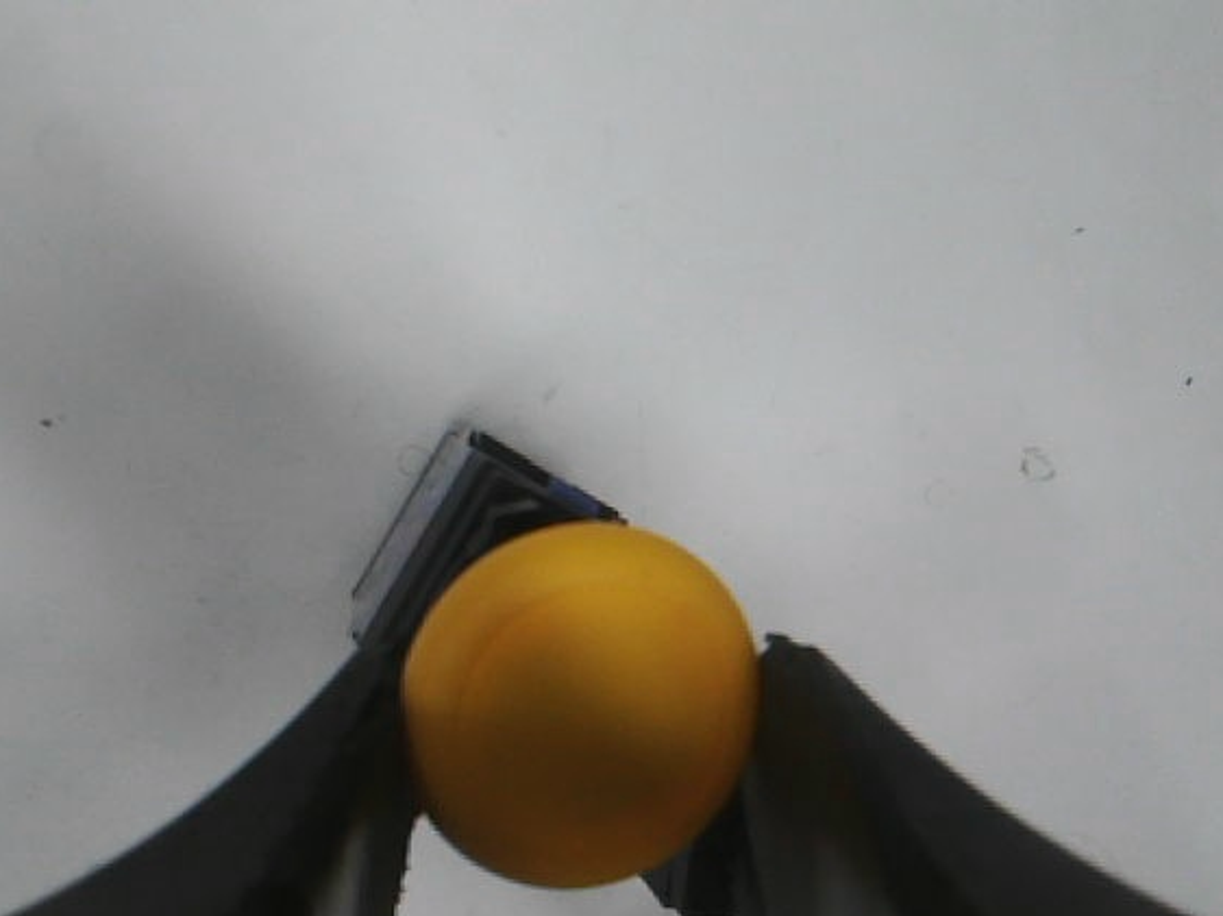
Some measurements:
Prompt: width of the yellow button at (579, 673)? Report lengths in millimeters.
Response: 39 mm

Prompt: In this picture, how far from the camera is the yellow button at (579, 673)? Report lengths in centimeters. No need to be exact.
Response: 11 cm

